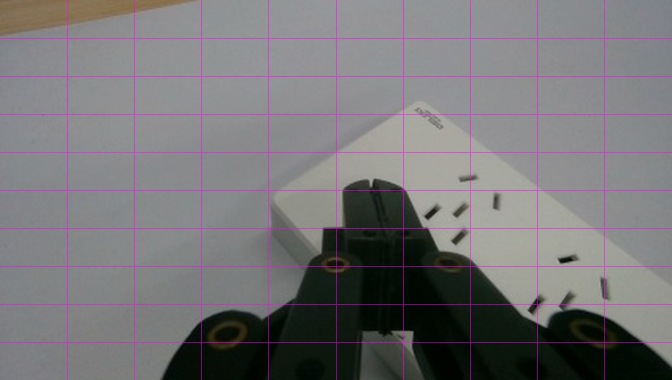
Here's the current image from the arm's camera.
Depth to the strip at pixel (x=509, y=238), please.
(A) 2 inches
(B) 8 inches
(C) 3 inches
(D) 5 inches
D
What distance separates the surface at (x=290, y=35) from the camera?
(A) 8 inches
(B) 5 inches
A
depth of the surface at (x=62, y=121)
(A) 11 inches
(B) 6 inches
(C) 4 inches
B
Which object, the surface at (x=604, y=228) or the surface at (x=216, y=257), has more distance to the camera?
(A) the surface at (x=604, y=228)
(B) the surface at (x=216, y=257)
A
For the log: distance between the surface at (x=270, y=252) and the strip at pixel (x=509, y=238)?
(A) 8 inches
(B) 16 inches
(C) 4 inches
C
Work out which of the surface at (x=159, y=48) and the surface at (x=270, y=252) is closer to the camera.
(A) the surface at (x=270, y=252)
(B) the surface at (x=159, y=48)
A
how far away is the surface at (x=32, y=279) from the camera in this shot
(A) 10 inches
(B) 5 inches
B
